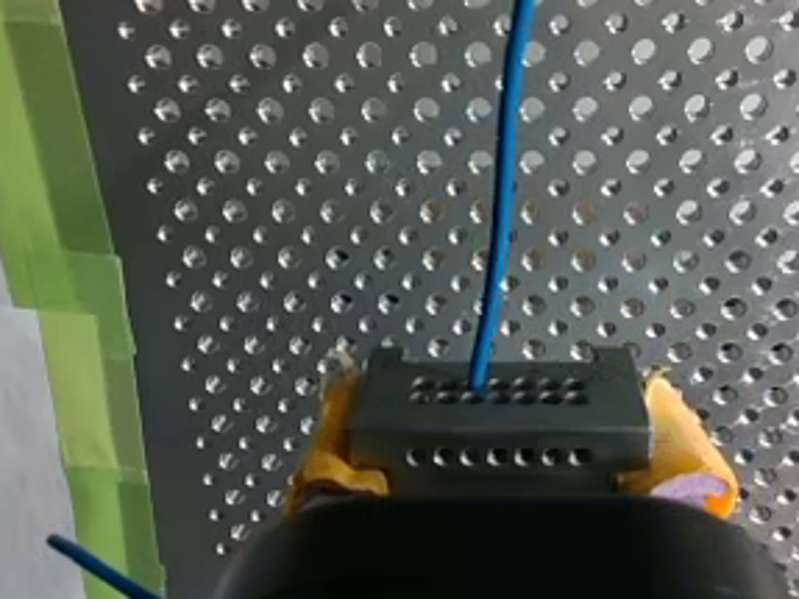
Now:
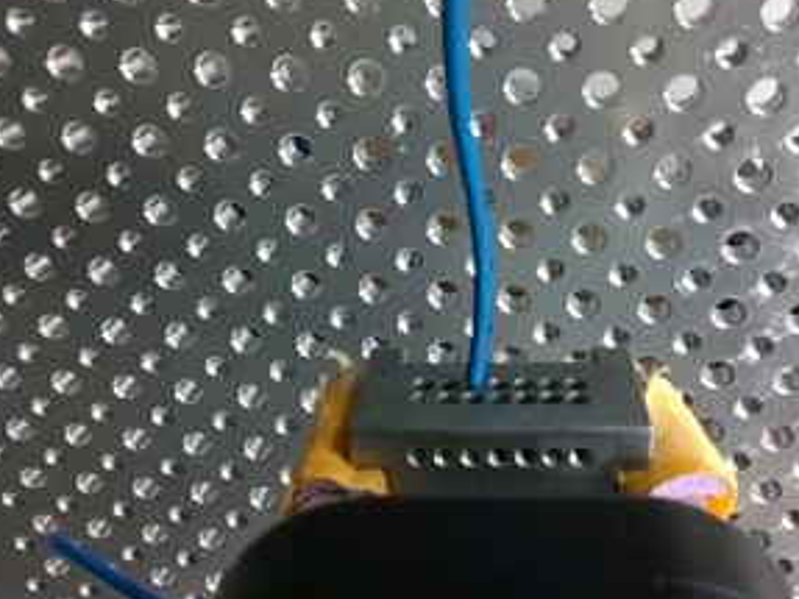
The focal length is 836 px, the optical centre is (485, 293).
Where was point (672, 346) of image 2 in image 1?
hidden
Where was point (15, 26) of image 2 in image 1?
[258, 237]
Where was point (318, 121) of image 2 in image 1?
[452, 286]
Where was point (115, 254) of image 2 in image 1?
[313, 375]
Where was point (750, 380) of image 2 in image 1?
[742, 438]
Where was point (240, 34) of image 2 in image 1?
[404, 237]
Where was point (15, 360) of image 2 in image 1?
[236, 449]
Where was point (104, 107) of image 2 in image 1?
[312, 283]
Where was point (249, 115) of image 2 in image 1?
[407, 284]
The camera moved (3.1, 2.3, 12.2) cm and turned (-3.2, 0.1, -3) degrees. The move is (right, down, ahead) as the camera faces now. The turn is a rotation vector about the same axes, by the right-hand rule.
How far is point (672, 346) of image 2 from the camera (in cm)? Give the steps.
In image 1: hidden, so can't triangulate
Depth ≈ 24.1 cm
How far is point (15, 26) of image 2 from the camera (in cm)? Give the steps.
In image 1: (258, 237)
Lens distortion: small
Without the rotation = (258, 237) rotated by (3.2, -0.1, 3) degrees = (260, 178)
Shift in x = 260 - 15 = 245 px
Pixels from centre = 260 - 485 = -225 px
Depth = (focal length × move right - pixels from centre × move ahead) / shift = (836 × 3.1 - (-225) × 12.2) / 245 = (2591.6 - (-2745)) / 245 = 5336.6 / 245 = 21.8 cm
